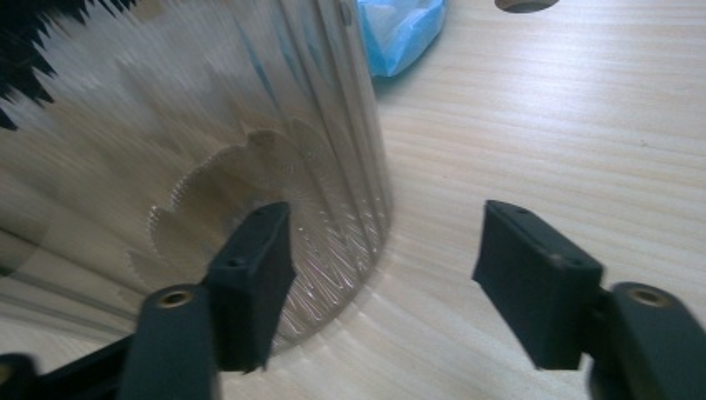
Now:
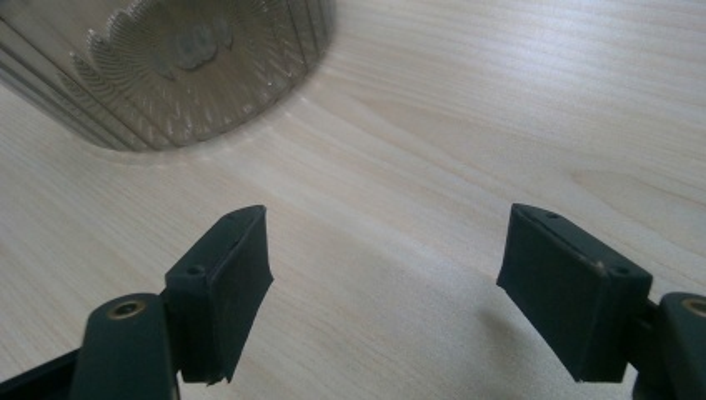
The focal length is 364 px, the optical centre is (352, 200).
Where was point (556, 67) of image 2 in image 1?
[640, 250]
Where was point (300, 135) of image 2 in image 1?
[379, 342]
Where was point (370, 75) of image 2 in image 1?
[439, 262]
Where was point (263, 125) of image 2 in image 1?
[337, 328]
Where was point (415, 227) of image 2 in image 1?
out of view
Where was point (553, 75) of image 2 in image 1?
[639, 261]
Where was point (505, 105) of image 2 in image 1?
hidden
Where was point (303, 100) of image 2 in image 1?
[374, 295]
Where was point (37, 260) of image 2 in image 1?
out of view
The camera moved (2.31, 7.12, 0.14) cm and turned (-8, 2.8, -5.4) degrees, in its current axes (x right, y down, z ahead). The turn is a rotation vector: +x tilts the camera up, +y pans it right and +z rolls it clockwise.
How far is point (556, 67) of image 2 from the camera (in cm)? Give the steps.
Match in image 1: (640, 250)
Lens distortion: small
Without the rotation = (640, 250) rotated by (8, -2.8, 5.4) degrees = (605, 223)
Parallax in y = 223 - 67 = 156 px
Pixels from centre = 223 - 200 = 23 px
Depth = (focal length * move down - pixels from centre * move ahead) / parallax = (364 * 7.12 - 23 * 0.14) / 156 = (2591.68 - 3.22) / 156 = 2588.46 / 156 = 16.6 cm
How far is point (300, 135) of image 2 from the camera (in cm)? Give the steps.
Match in image 1: (379, 342)
Lens distortion: small
Without the rotation = (379, 342) rotated by (8, -2.8, 5.4) degrees = (350, 287)
Parallax in y = 287 - 135 = 152 px
Pixels from centre = 287 - 200 = 87 px
Depth = (focal length * move down - pixels from centre * move ahead) / parallax = (364 * 7.12 - 87 * 0.14) / 152 = (2591.68 - 12.18) / 152 = 2579.5 / 152 = 17.0 cm
